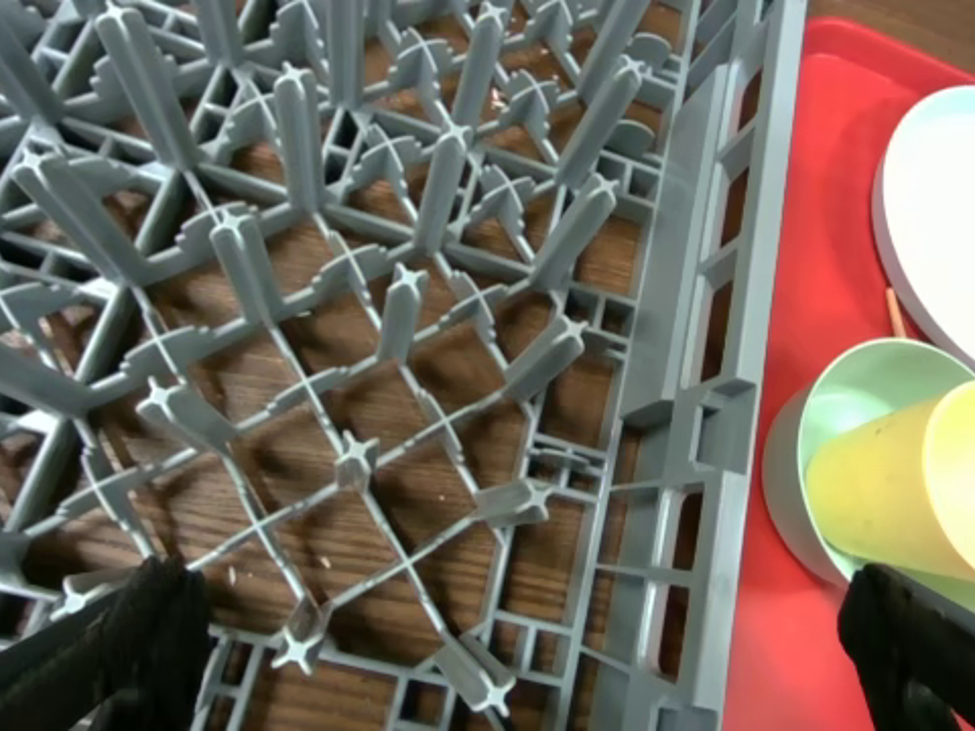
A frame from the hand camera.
Question: Toward which side edge of the image should the light green bowl seen at (890,372) be moved to line up with the gripper?
Answer: left

Question: Right or left — which way should the gripper go to line up with the yellow cup?
Answer: right

